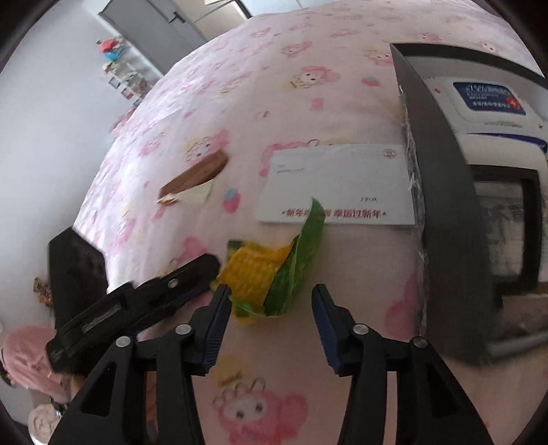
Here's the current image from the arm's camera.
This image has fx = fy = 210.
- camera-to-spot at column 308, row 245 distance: 146 mm
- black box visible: Y
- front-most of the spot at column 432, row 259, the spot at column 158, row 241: the spot at column 432, row 259
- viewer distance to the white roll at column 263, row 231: white roll not found
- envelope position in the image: column 339, row 185
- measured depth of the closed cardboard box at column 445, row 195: no closed cardboard box in this image
